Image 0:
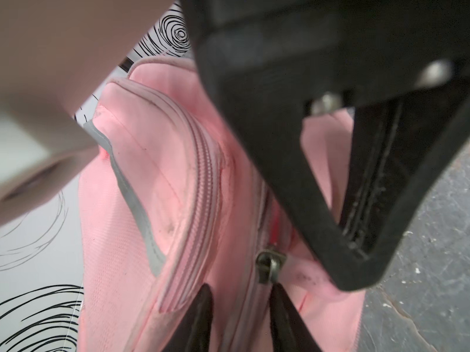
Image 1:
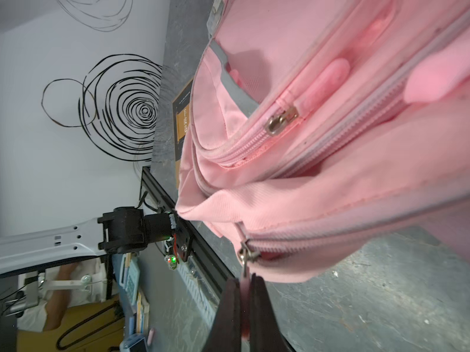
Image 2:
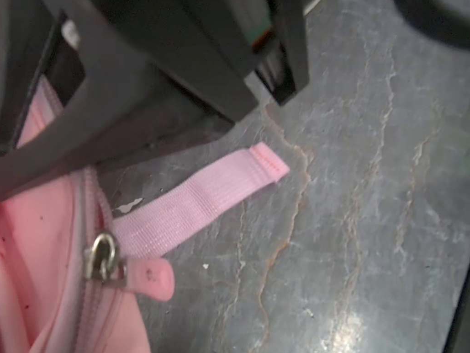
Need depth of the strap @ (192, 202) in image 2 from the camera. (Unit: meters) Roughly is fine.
0.18 m

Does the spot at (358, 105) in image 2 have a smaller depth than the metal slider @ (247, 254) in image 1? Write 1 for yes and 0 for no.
0

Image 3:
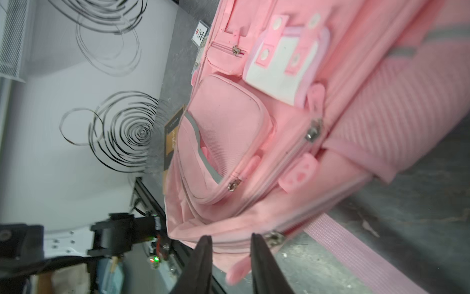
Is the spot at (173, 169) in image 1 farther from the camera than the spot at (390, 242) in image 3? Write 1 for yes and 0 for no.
1

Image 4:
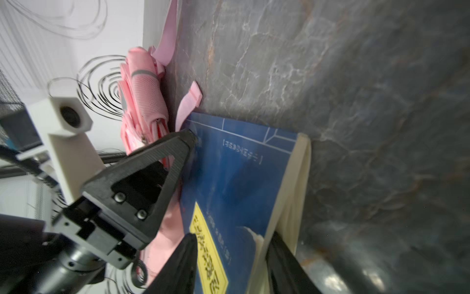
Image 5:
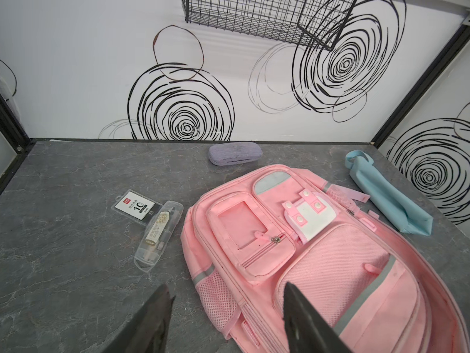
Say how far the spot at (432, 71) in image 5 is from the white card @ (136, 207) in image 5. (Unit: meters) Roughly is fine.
0.95 m

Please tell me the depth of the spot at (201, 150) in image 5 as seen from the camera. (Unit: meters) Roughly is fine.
0.59 m

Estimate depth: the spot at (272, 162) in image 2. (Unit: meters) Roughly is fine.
0.20 m

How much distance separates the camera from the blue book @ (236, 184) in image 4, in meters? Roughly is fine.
0.11 m

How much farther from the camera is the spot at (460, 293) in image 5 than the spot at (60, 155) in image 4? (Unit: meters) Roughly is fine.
0.30 m

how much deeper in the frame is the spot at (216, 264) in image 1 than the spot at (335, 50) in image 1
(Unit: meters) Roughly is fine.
0.29 m

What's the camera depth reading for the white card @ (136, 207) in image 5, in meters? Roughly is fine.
0.41 m

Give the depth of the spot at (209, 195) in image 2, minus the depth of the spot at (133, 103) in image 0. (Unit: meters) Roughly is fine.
0.05 m

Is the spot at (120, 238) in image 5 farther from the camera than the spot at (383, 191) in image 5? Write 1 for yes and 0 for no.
0

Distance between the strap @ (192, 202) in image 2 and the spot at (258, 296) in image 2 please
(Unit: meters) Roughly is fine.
0.06 m

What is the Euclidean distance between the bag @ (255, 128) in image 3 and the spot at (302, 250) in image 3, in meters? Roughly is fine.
0.15 m

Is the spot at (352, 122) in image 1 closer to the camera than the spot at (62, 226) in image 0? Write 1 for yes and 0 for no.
1

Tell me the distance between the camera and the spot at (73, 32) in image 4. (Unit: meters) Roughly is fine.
0.44 m

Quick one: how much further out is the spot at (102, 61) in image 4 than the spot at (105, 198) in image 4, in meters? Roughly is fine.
0.40 m

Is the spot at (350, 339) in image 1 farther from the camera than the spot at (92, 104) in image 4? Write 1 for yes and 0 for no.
0

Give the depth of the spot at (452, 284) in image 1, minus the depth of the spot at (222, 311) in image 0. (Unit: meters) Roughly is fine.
0.06 m

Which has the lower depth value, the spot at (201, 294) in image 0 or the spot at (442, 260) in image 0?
the spot at (201, 294) in image 0

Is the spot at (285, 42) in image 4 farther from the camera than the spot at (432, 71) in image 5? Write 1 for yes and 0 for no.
0

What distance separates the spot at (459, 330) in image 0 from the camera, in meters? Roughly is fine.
0.13 m

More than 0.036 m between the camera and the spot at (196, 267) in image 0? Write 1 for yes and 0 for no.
1

